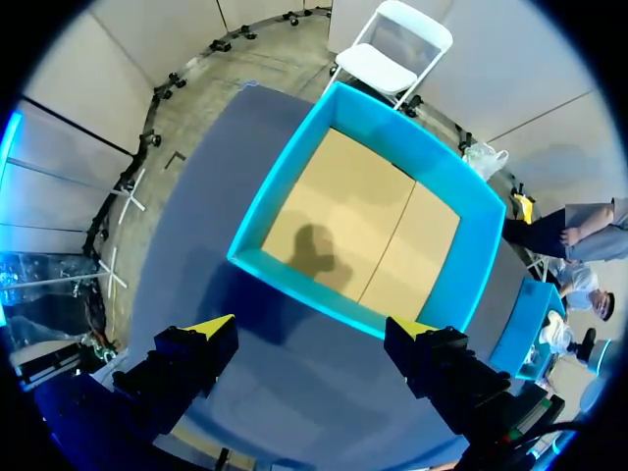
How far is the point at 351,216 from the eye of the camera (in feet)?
1.249

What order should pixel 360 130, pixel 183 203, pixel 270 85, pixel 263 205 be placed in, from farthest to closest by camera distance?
pixel 270 85 > pixel 183 203 > pixel 360 130 > pixel 263 205

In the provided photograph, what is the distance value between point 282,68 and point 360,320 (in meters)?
1.716

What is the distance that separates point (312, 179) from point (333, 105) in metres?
0.143

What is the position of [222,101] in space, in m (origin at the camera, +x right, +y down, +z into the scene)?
(-0.649, -0.999, 1.150)

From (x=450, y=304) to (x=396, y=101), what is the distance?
1.394m

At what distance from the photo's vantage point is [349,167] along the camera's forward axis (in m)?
0.381

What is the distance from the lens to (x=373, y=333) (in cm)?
24.3

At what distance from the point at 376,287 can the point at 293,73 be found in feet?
5.167

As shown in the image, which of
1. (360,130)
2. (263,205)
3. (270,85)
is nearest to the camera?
(263,205)

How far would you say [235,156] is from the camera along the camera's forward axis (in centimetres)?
37.5

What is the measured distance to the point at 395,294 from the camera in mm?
383

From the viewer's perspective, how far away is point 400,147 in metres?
0.320

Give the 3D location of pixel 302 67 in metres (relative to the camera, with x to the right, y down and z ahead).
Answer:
(-0.073, -1.322, 1.178)

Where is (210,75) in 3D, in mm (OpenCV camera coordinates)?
(-841, -1364, 1149)

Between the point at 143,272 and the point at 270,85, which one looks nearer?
the point at 143,272

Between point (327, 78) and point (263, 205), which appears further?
point (327, 78)

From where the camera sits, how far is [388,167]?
0.384 m

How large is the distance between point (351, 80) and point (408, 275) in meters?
1.486

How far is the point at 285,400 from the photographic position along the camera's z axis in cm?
37.4

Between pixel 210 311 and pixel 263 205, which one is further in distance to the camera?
pixel 210 311

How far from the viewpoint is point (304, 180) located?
377 mm

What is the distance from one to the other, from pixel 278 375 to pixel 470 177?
1.751ft
